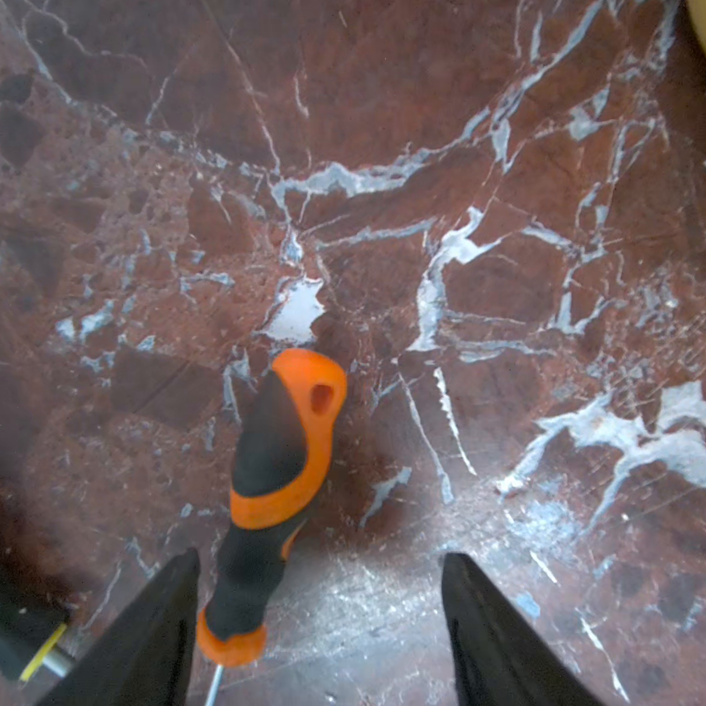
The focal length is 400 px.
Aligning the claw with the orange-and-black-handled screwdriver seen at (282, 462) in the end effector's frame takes 8 millimeters left and 22 millimeters up.
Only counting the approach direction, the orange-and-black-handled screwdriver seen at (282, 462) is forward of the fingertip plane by 12 millimeters.
